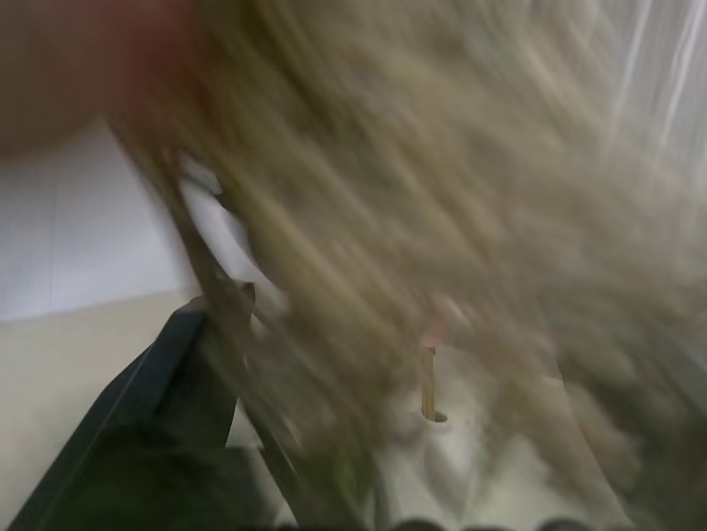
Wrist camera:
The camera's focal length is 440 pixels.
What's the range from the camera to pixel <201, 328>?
3.2 inches.
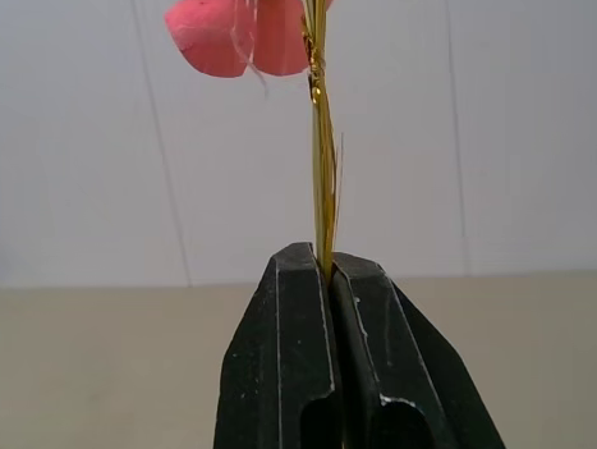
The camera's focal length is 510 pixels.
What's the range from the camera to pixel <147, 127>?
28.8 inches.
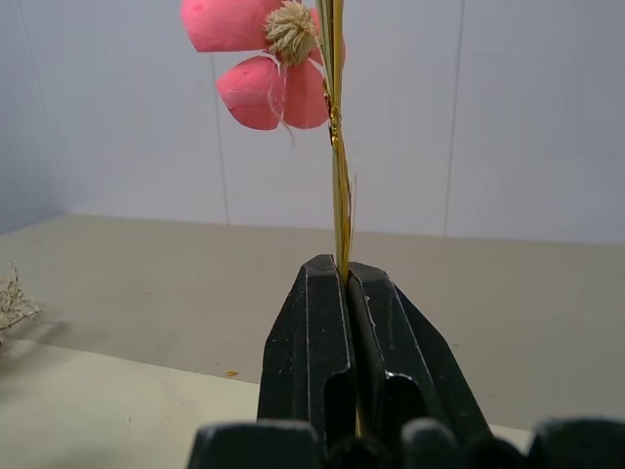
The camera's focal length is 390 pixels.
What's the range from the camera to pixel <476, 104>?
22.4 inches.
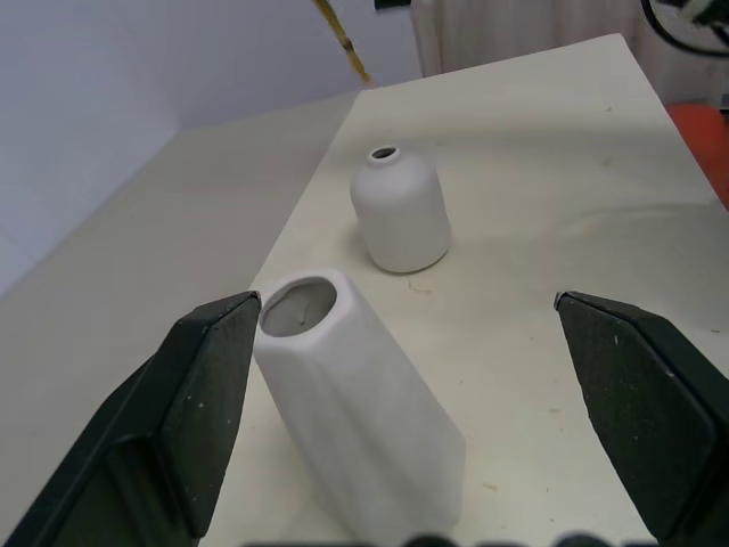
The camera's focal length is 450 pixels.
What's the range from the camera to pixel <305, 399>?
6.1 inches.
